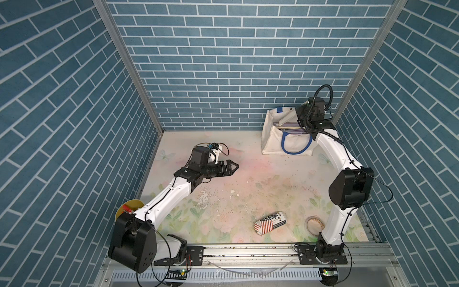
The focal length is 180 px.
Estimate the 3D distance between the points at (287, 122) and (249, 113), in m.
0.333
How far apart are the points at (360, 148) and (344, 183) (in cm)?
58.6
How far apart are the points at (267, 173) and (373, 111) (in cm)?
61.8
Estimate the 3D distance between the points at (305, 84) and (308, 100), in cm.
37.2
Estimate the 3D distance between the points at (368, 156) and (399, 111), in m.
0.261
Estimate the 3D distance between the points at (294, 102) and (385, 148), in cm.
52.1
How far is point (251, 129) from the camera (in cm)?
126.8
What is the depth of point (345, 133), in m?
1.094
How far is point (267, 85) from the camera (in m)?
1.003
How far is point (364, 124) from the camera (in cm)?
92.6
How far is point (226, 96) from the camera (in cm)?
105.6
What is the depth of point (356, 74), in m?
0.941
